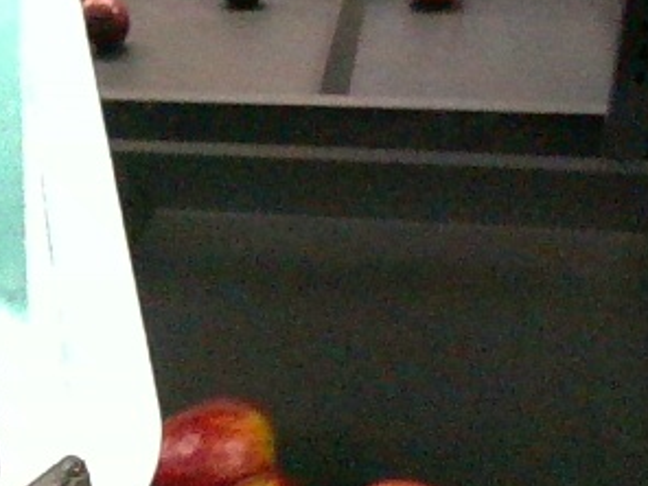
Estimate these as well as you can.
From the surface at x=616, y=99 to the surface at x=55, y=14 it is 68.0 cm.
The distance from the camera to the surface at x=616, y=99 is 84.4 cm.
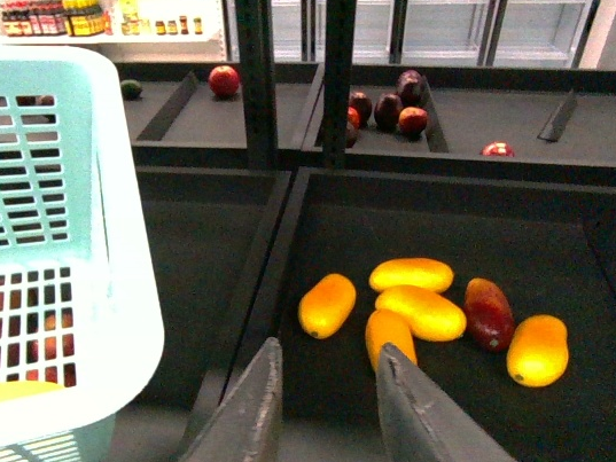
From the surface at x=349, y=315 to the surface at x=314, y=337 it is 7.3 cm.
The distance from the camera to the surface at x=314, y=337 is 61.2 cm.
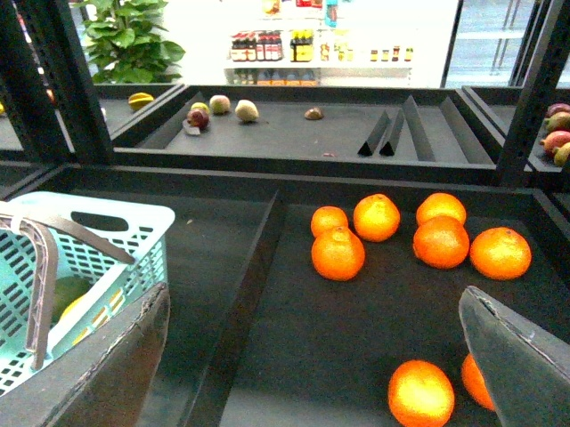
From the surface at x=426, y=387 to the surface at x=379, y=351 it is 13.1 cm.
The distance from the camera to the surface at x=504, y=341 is 8.2 cm.
